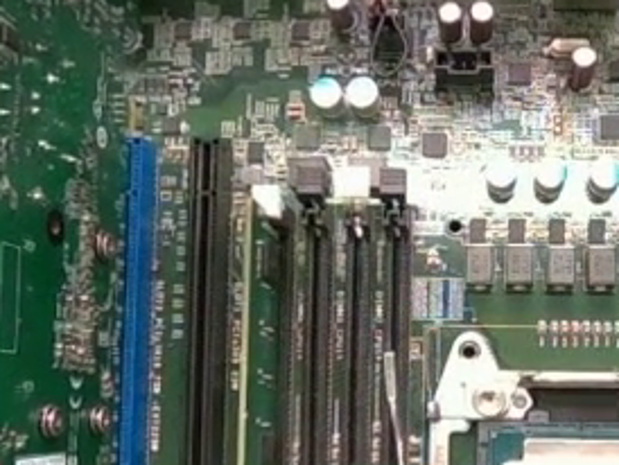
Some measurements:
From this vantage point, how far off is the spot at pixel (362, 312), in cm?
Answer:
22.9
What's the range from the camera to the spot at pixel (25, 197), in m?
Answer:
0.191
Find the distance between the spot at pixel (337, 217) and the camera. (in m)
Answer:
0.232
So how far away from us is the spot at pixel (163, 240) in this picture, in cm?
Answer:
24.5
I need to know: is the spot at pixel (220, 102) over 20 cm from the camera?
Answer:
Yep.
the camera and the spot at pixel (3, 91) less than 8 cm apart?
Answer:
Nope.
